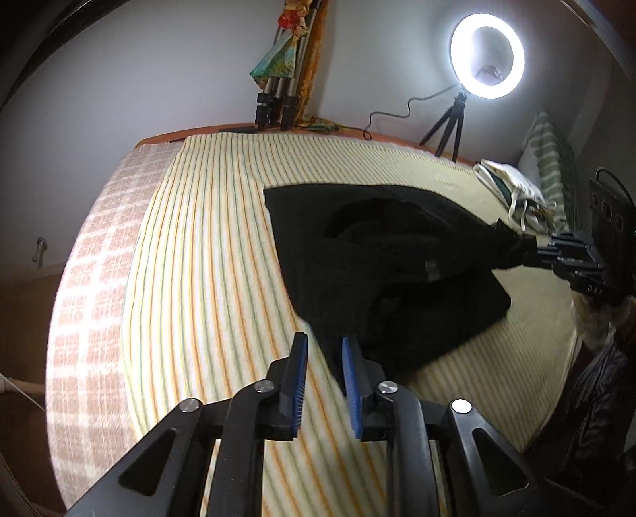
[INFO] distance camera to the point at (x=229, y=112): 0.39m
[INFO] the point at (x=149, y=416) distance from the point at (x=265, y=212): 0.21m
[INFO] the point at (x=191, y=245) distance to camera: 0.20m
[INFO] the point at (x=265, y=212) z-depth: 0.24m
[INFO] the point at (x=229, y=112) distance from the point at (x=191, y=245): 0.37m
